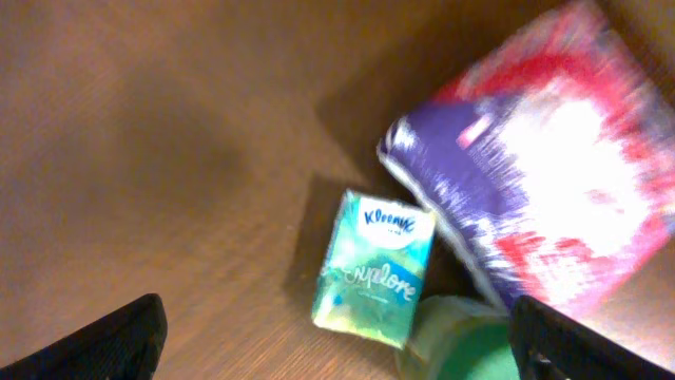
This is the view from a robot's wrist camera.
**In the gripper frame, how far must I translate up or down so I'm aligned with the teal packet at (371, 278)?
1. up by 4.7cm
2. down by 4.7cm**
2

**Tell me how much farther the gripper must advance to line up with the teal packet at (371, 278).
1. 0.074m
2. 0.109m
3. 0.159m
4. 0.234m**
1

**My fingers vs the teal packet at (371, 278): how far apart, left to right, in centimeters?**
Right by 1.9cm.

